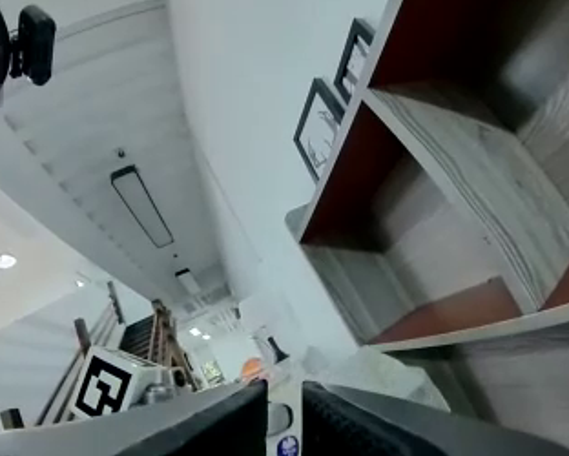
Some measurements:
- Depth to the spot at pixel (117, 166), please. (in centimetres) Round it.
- 205 centimetres.
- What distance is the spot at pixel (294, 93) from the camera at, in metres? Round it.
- 0.56 metres.
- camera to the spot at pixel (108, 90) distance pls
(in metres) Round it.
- 1.51 metres.
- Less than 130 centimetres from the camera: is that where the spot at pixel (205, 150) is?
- No.
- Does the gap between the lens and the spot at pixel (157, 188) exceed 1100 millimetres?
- Yes.
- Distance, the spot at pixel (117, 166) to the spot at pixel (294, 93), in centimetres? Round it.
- 204 centimetres.
